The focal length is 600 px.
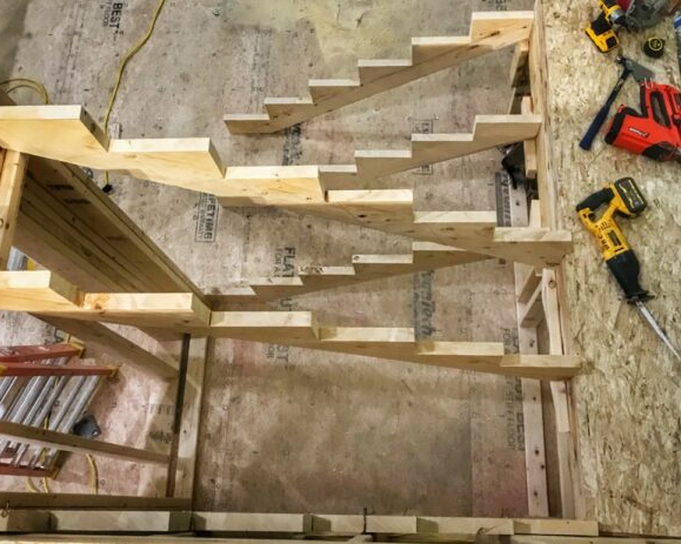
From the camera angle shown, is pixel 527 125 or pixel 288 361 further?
pixel 288 361

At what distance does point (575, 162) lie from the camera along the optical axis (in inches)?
88.0

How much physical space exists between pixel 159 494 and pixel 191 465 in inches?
7.9

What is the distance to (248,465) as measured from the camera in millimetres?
2854

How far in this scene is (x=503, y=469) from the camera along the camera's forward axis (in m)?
2.76

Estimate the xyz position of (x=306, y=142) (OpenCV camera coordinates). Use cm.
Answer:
(-19, -72, 337)

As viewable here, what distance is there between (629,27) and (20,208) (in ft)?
7.64

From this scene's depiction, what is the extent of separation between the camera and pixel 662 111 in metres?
2.26

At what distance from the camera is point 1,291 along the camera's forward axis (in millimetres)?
1400

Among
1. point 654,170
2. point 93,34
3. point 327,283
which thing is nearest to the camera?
point 654,170

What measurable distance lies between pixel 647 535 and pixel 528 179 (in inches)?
67.2

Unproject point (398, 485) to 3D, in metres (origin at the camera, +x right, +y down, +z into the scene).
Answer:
(0.26, 0.98, 2.76)

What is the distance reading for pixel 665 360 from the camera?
200 cm

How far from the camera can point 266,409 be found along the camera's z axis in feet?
9.60

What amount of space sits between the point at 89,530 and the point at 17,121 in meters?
1.04

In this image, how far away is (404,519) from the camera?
154cm

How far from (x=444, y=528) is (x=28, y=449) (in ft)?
6.79

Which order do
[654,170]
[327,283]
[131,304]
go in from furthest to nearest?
[327,283], [654,170], [131,304]

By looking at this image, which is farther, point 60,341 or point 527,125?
point 60,341

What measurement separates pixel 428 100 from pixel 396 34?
0.49 metres

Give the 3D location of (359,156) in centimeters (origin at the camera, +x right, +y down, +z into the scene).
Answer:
(8, -48, 250)

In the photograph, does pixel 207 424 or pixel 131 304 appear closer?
pixel 131 304

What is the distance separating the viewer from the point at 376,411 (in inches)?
113
